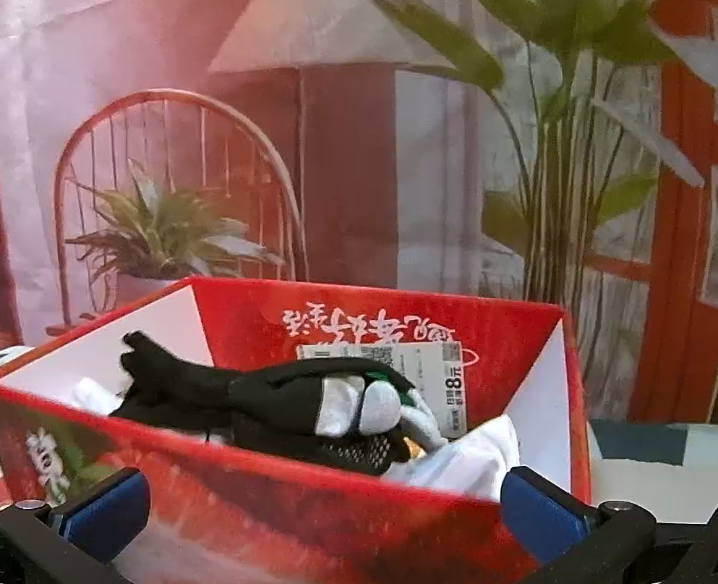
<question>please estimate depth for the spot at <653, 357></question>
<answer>54.2 centimetres</answer>
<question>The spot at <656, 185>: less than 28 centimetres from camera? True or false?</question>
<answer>False</answer>
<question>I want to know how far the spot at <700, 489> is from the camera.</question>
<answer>34.3 centimetres</answer>
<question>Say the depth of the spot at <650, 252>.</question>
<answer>51.9 centimetres</answer>
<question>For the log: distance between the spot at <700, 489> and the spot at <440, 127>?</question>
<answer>42.9 centimetres</answer>
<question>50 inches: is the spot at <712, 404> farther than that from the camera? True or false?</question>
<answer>False</answer>
